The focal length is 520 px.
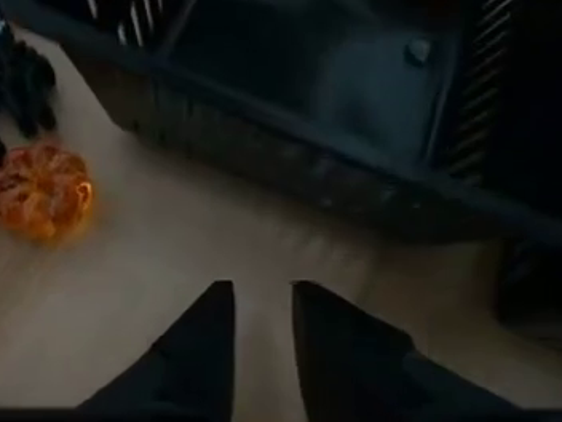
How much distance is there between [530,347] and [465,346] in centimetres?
1.9

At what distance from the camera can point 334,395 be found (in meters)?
0.08

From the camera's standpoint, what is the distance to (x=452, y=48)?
172 mm

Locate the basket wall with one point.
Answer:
[272, 152]

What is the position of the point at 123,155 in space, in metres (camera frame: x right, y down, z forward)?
(-0.042, -0.015, 0.134)

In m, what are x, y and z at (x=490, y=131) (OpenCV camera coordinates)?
(0.052, -0.020, 0.136)

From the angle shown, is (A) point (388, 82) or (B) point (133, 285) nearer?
(B) point (133, 285)

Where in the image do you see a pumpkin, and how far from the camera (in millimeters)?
(40, 191), 117 millimeters

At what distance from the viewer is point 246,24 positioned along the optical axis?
157 millimetres

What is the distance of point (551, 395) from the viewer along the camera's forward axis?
13.8 centimetres

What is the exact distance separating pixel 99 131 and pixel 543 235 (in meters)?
0.10

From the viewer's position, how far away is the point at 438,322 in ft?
0.45

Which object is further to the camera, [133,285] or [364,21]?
[364,21]

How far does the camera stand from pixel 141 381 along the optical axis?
0.06 m

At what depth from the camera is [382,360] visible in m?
0.07

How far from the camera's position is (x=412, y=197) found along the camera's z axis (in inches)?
3.89

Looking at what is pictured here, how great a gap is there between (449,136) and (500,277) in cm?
4.1

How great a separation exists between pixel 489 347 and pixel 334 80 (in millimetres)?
85

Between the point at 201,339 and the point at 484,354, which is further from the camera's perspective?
the point at 484,354
